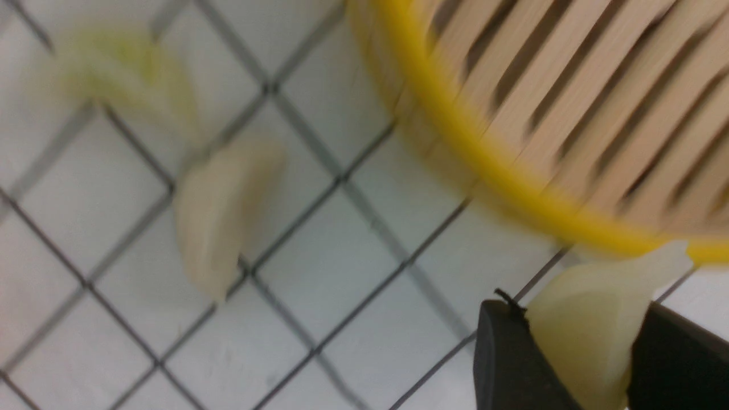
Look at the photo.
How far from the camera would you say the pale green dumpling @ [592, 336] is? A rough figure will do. The camera is 11 centimeters from the pale green dumpling @ [592, 336].
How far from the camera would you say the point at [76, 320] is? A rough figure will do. The camera is 20 centimeters from the point at [76, 320].
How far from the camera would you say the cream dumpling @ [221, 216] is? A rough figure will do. The camera is 18 centimeters from the cream dumpling @ [221, 216].
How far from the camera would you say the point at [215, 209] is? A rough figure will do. The camera is 18 centimeters from the point at [215, 209].
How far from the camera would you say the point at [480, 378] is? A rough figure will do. The camera is 11 centimeters from the point at [480, 378].
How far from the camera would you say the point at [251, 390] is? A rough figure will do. The camera is 20 centimeters from the point at [251, 390].
